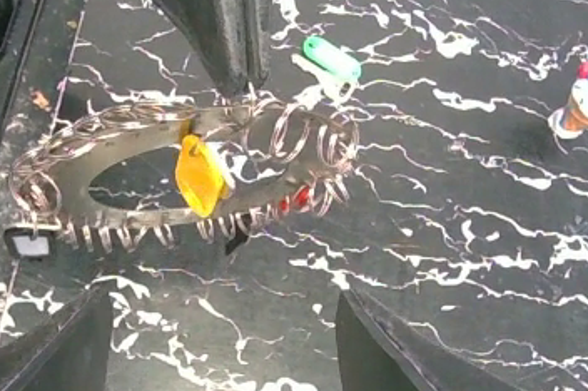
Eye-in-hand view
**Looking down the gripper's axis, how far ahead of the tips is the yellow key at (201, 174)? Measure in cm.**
Around 7.6 centimeters to go.

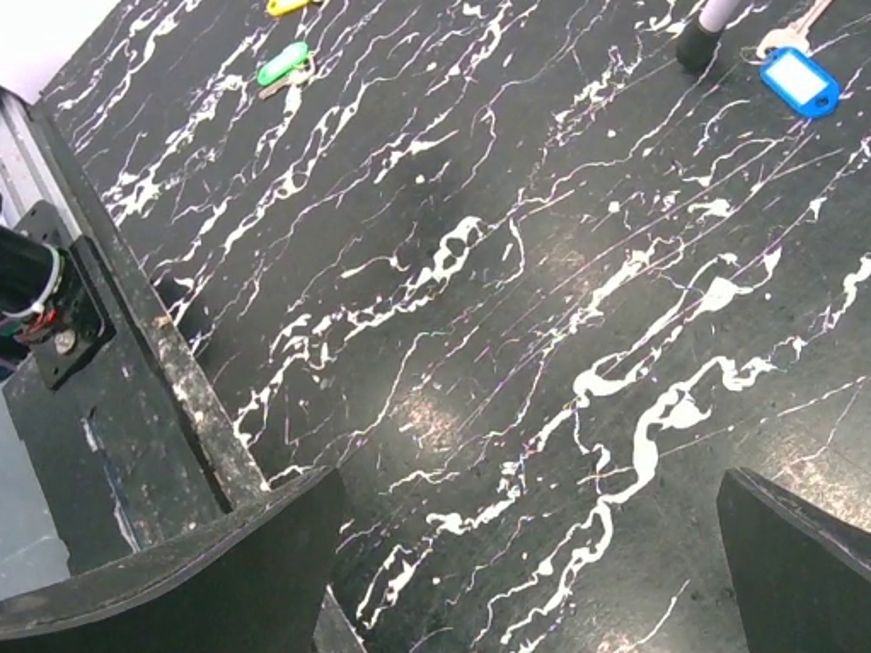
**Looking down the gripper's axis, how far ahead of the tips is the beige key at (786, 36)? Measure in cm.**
Around 29.2 centimeters to go.

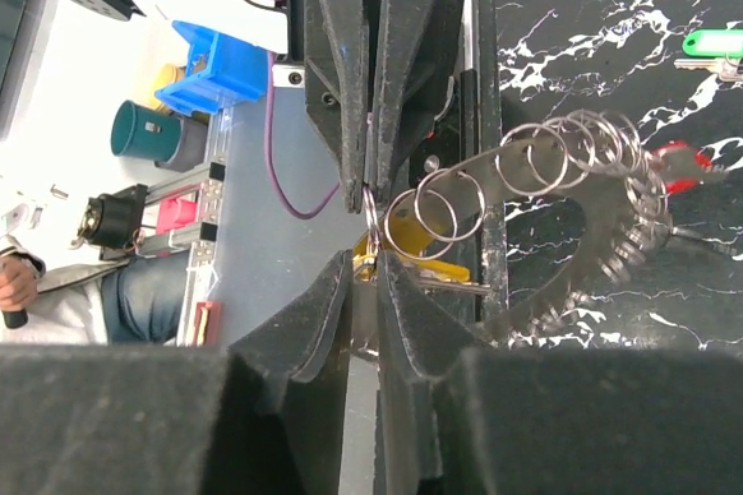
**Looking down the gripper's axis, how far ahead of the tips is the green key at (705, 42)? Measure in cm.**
Around 26.2 centimeters to go.

